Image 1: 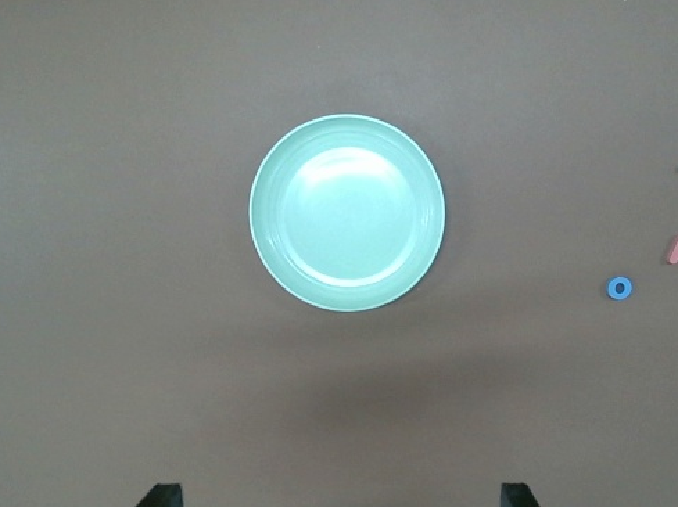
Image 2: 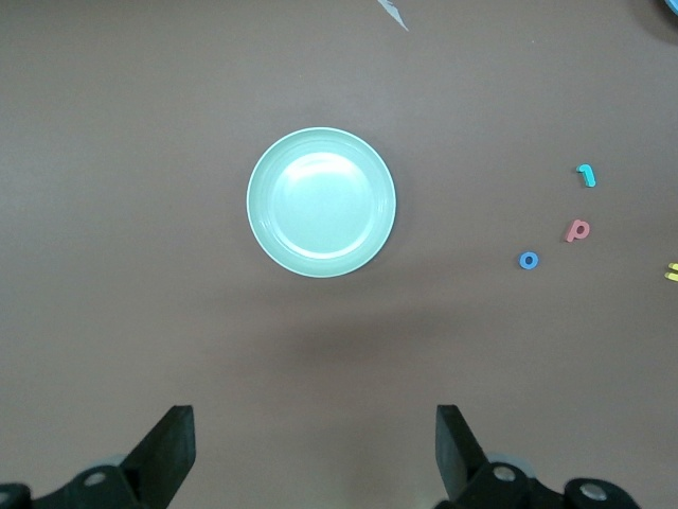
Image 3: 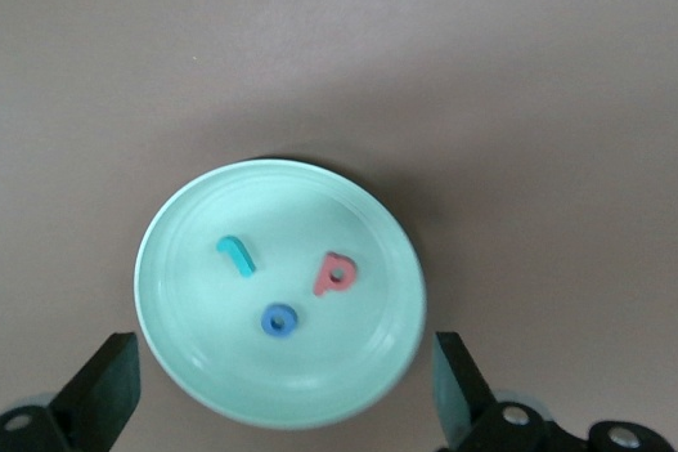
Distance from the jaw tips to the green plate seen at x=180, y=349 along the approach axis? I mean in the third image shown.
19 centimetres

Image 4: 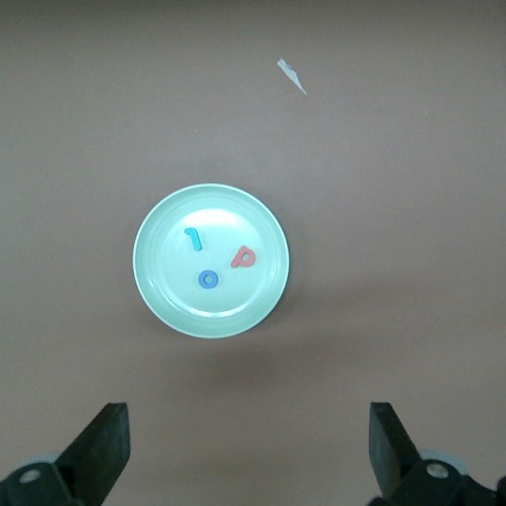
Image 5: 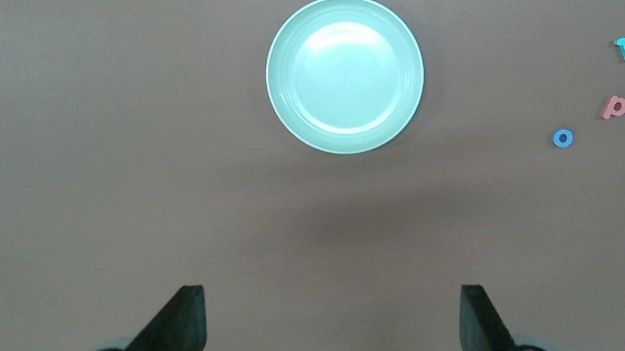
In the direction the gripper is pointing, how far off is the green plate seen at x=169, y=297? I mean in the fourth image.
37 centimetres

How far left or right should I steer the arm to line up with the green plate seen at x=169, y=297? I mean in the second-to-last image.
left by 13 centimetres

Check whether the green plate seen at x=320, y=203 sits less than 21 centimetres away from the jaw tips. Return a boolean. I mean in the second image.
false

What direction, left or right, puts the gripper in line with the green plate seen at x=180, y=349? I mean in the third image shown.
left

